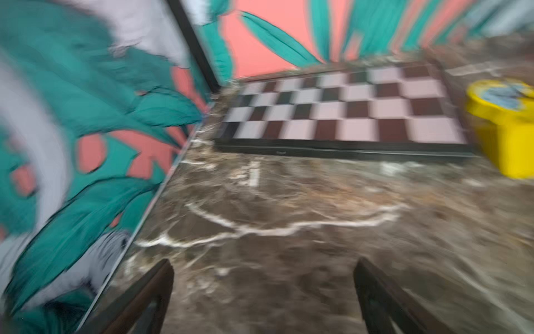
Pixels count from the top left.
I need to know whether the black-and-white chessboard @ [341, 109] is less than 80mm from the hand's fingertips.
No.
